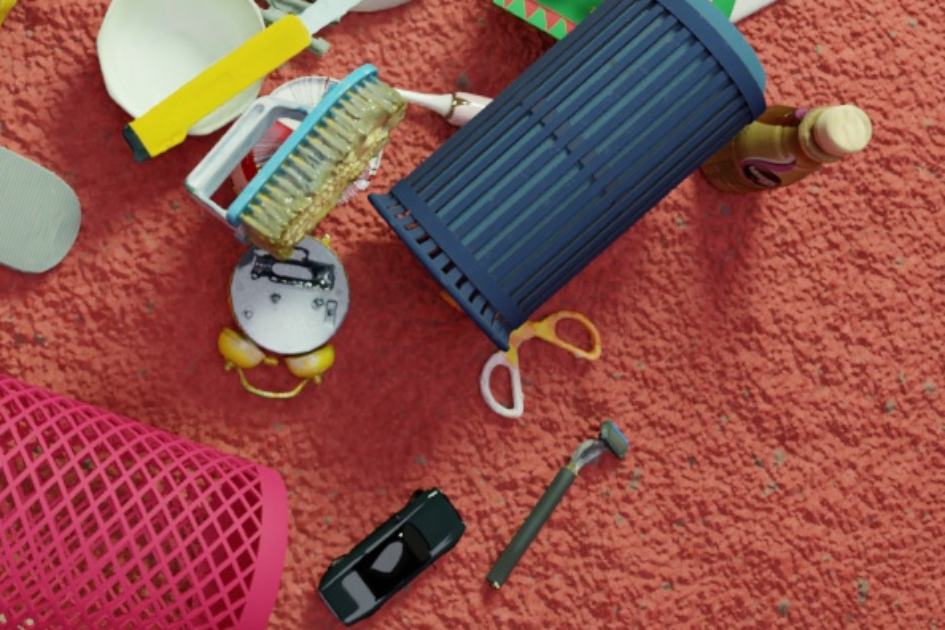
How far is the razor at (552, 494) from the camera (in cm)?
104.2
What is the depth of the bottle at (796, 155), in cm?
102.6
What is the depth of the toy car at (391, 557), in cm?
100.9
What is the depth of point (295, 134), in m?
0.94
